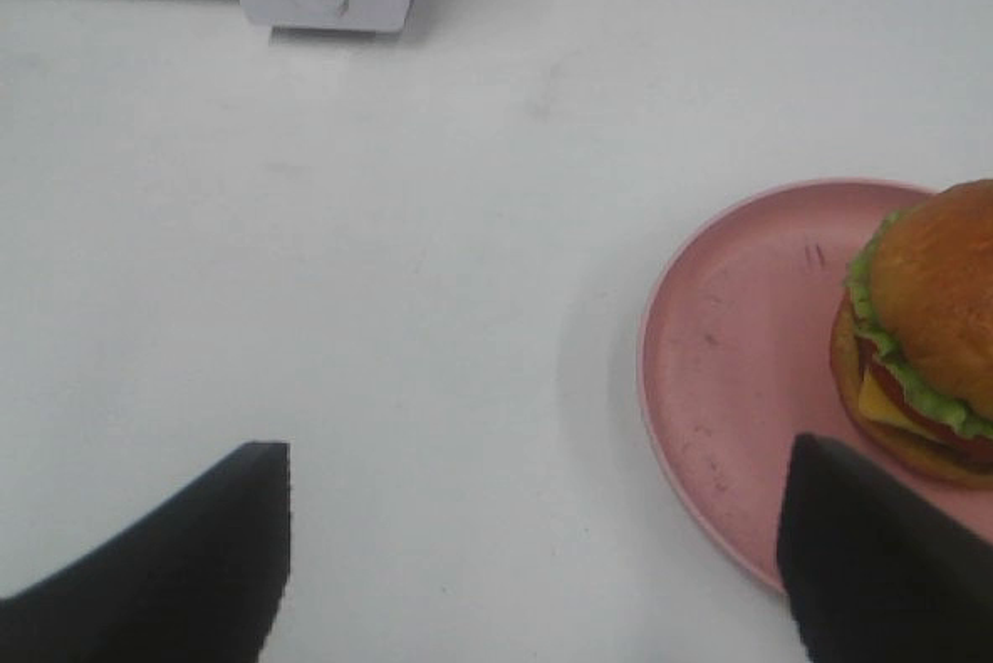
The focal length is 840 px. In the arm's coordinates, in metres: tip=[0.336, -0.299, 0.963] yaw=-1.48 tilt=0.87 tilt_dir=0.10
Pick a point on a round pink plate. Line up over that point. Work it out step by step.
Round pink plate: pixel (738, 366)
Spot straight below the gripper: (534, 659)
Gap right in the picture ≈ 0.094 m
Gap up in the picture ≈ 0.119 m
Picture right, in the arm's axes = (cos(yaw), sin(yaw)) = (cos(-1.48), sin(-1.48)) = (0.091, -0.996)
Picture up, in the arm's axes = (-sin(yaw), cos(yaw)) = (0.996, 0.091)
Move = gap right * picture right + gap up * picture up = 0.094 * (0.091, -0.996) + 0.119 * (0.996, 0.091) = (0.127, -0.083) m
Target = tip + move = (0.336, -0.299) + (0.127, -0.083) = (0.463, -0.382) m
Length of the move = sqrt(0.127^2 + (-0.083)^2) = 0.152 m
Lined up already (within 0.02 m)? 0.152 >= 0.02, so no
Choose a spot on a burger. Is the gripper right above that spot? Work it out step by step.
Burger: pixel (973, 333)
Spot straight below the gripper: (534, 659)
Gap right in the picture ≈ 0.154 m
Gap up in the picture ≈ 0.095 m
Picture right, in the arm's axes = (cos(yaw), sin(yaw)) = (cos(-1.48), sin(-1.48)) = (0.091, -0.996)
Picture up, in the arm's axes = (-sin(yaw), cos(yaw)) = (0.996, 0.091)
Move = gap right * picture right + gap up * picture up = 0.154 * (0.091, -0.996) + 0.095 * (0.996, 0.091) = (0.109, -0.145) m
Target = tip + move = (0.336, -0.299) + (0.109, -0.145) = (0.445, -0.444) m
Length of the move = sqrt(0.109^2 + (-0.145)^2) = 0.181 m
Lined up (within 0.02 m)? 0.181 >= 0.02, so no
